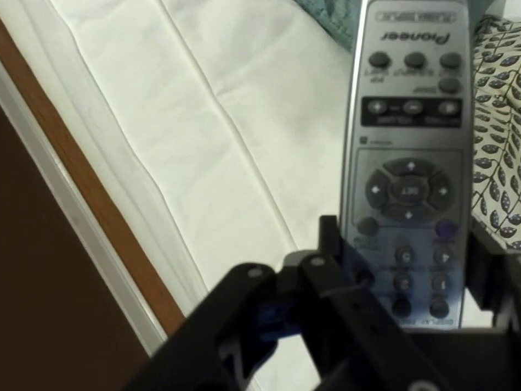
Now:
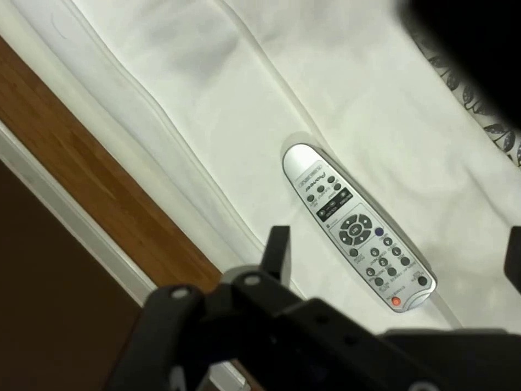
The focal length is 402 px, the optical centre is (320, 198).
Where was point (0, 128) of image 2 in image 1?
[62, 171]
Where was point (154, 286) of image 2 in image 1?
[167, 337]
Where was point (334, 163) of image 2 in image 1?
hidden
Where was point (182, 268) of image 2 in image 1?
hidden
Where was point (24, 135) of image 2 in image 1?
[81, 180]
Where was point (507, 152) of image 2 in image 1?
hidden
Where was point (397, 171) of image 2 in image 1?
hidden
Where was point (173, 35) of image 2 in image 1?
[180, 134]
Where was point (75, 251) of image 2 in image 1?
[101, 292]
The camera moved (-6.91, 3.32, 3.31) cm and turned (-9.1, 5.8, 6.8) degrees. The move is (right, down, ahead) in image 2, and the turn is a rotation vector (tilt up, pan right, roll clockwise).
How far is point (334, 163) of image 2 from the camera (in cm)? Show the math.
In image 1: hidden, so can't triangulate
Depth by eye ≈ 34.6 cm
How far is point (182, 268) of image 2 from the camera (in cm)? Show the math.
In image 1: hidden, so can't triangulate
Depth by eye ≈ 157.7 cm
